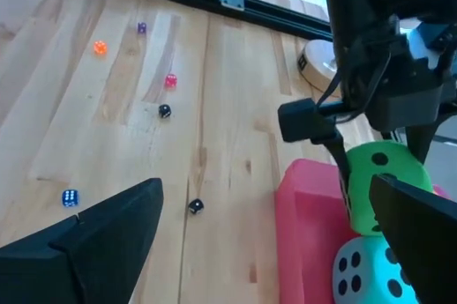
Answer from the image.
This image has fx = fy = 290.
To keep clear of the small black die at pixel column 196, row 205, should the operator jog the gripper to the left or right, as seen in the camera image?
right
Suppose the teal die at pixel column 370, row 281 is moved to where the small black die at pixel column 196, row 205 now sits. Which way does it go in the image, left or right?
left
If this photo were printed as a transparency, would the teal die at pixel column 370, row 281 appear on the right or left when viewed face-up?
right
